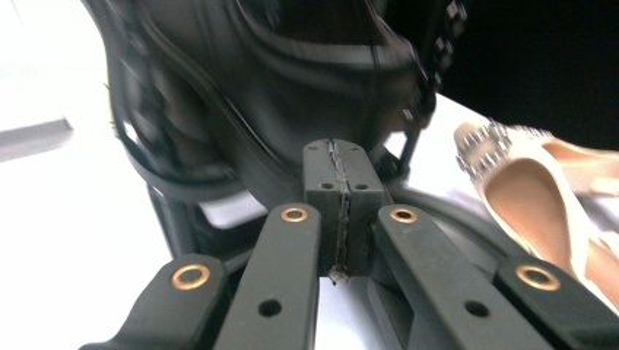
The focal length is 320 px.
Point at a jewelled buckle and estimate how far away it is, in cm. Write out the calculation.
Pixel: (492, 133)
Edge pixels: (470, 133), (497, 164)
Apparent span = √((497 − 470)² + (164 − 133)²) = 41 px
Physical span ≈ 4.2 cm
Distance from the camera = focal length × physical span ÷ apparent span = 320 × 4.2 ÷ 41 = 32.8 cm
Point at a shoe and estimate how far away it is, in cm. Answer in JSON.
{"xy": [521, 184], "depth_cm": 31.2}
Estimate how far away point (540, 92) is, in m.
0.896
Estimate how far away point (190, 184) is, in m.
0.190
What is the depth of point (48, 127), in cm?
134.3
